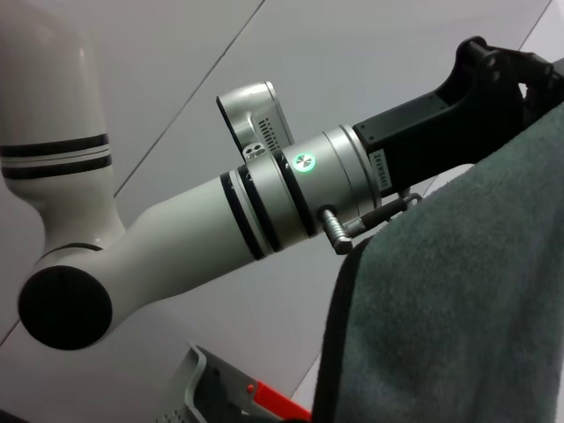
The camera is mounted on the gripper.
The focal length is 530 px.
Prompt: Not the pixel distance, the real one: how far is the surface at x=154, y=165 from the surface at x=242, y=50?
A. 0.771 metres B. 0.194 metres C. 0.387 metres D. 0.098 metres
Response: B. 0.194 metres

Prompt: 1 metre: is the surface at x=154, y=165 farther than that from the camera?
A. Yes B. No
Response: B. No

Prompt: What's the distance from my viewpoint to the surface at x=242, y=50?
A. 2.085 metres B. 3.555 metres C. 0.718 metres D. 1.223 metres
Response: C. 0.718 metres

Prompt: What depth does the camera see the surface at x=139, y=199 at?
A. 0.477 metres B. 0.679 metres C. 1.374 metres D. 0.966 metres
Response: B. 0.679 metres

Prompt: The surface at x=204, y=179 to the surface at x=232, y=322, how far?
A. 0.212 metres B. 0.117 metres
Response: A. 0.212 metres

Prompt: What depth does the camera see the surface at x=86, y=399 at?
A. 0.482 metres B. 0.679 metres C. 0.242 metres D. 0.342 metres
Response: B. 0.679 metres

